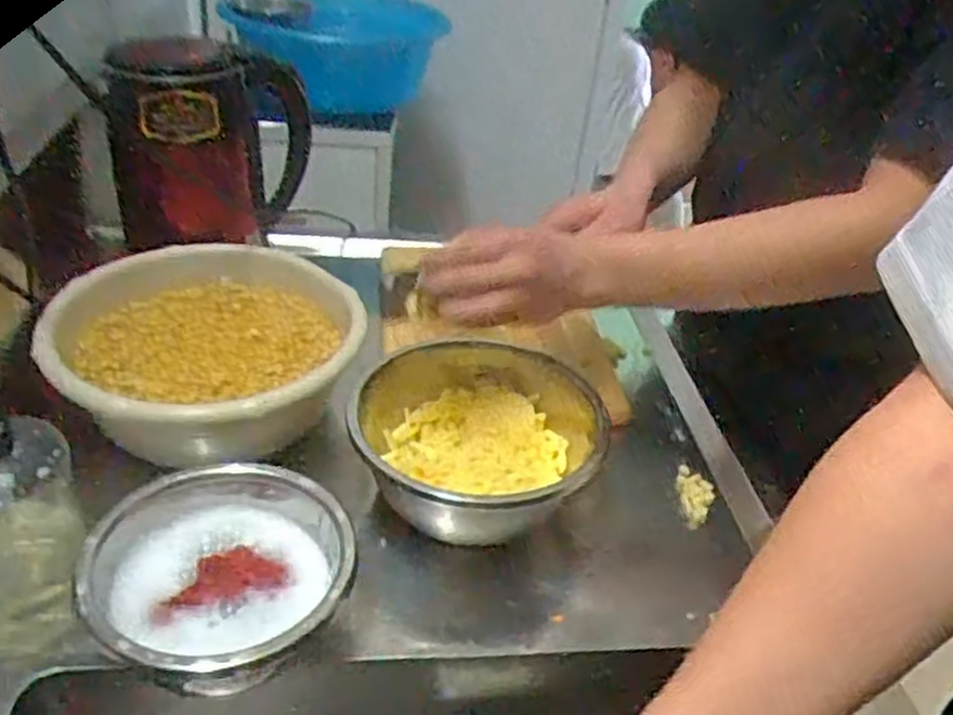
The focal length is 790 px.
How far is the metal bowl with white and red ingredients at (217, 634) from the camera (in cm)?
54.4
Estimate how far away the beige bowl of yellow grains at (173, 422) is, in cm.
72.4
